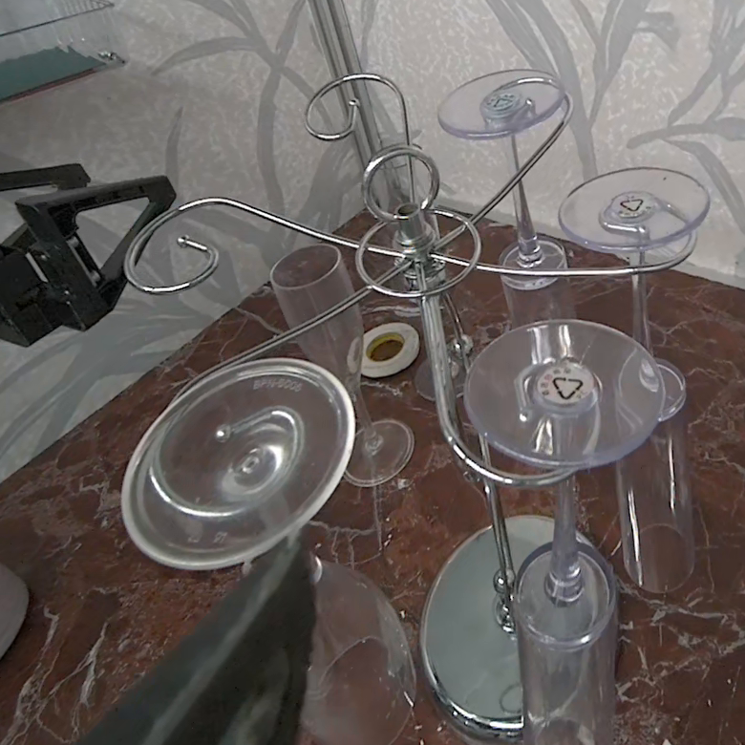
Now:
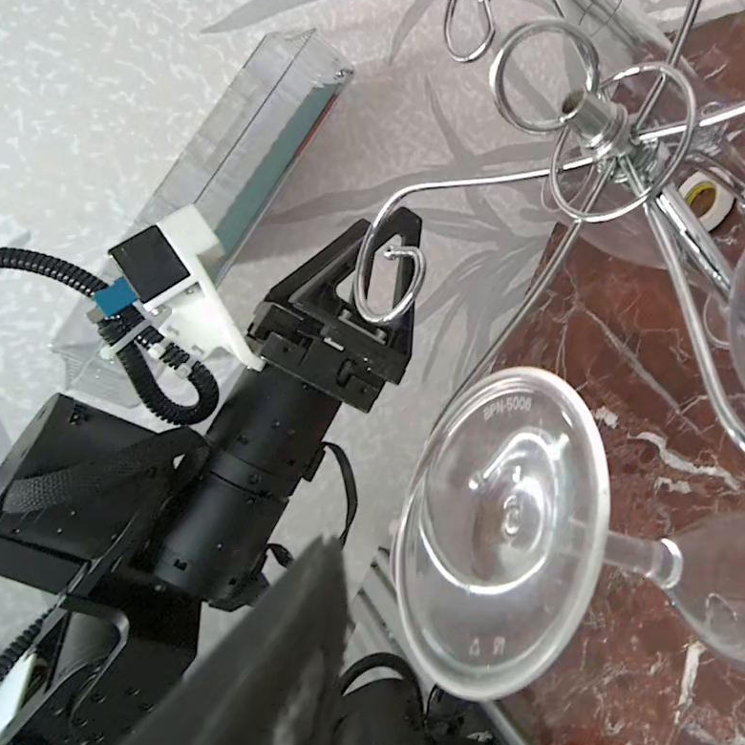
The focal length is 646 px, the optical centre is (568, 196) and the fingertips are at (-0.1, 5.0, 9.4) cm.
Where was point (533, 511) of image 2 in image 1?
[269, 466]
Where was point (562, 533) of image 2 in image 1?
[287, 488]
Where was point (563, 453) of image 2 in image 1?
[306, 438]
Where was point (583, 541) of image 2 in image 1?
[302, 501]
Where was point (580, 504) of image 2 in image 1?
[310, 478]
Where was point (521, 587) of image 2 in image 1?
[233, 514]
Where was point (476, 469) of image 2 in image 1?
[226, 422]
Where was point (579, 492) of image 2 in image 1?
[312, 470]
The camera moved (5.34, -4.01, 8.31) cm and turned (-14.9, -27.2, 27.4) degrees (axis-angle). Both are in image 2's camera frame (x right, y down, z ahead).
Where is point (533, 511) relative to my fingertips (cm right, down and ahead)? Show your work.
Match in image 1: (269, 466)
Lens distortion: small
Without the rotation = (269, 466) rotated by (14.9, 27.2, -27.4) degrees = (693, 302)
Parallax in y = 302 − 511 = -209 px
Pixels from centre = 302 − 196 = 106 px
Depth = (focal length × move down − pixels from centre × move ahead) ÷ parallax = (646 × (-4.01) − 106 × 8.31) ÷ (-209) = (-2590.46 − 880.86) ÷ (-209) = -3471.32 ÷ (-209) = 16.6 cm
Right of the camera ≈ -0.9 cm
Down from the camera ≈ 7.6 cm
Offset = (right, down, depth) − fingertips = (-0.9, 7.6, 16.6) − (-0.1, 5.0, 9.4) = (-0.8, 2.6, 7.2) cm
Is that point where the fingertips would close? no
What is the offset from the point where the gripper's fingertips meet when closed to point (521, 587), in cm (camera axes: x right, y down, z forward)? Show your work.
Match in image 1: (233, 514)
Lens distortion: small
Without the rotation = (233, 514) rotated by (14.9, 27.2, -27.4) degrees = (685, 345)
Parallax in y = 345 − 587 = -242 px
Pixels from centre = 345 − 196 = 149 px
Depth = (focal length × move down − pixels from centre × move ahead) ÷ parallax = (646 × (-4.01) − 149 × 8.31) ÷ (-242) = (-2590.46 − 1238.19) ÷ (-242) = -3828.65 ÷ (-242) = 15.8 cm
Right of the camera ≈ -1.2 cm
Down from the camera ≈ 9.0 cm
Offset = (right, down, depth) − fingertips = (-1.2, 9.0, 15.8) − (-0.1, 5.0, 9.4) = (-1.1, 4.0, 6.4) cm
Is that point where the fingertips would close? no
